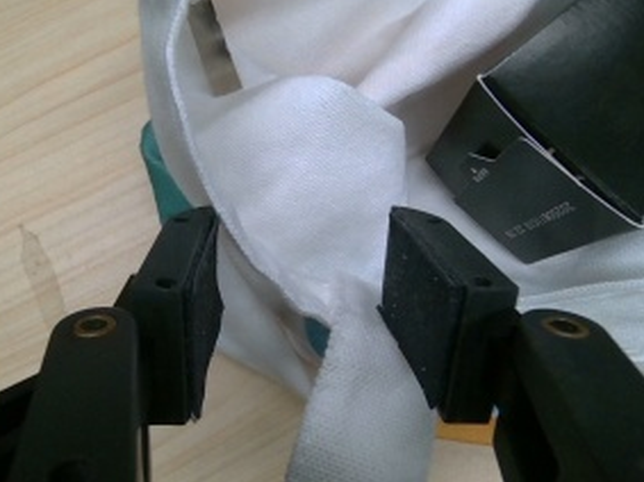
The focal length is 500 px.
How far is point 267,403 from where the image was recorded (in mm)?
162

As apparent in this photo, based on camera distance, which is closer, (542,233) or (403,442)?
(403,442)

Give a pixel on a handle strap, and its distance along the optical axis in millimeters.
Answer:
(347,428), 93 millimeters

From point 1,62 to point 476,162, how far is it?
190 millimetres

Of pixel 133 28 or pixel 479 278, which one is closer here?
pixel 479 278

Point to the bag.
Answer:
(301, 169)

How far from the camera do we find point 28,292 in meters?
0.171

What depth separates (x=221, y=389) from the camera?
163mm

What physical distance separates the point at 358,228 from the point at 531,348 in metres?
0.064

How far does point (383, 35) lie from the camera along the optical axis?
6.89 inches

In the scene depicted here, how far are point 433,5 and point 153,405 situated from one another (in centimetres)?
13.5

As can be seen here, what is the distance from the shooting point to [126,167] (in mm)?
182

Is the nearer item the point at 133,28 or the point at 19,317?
the point at 19,317

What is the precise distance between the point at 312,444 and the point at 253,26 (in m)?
0.138

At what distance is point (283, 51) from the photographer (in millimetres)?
171

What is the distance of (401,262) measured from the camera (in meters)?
0.098

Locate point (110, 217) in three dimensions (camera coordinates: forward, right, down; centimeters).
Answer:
(17.7, -7.9, -0.9)

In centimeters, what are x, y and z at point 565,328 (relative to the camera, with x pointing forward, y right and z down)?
(7.7, 3.6, 1.3)

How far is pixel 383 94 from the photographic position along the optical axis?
0.142 metres
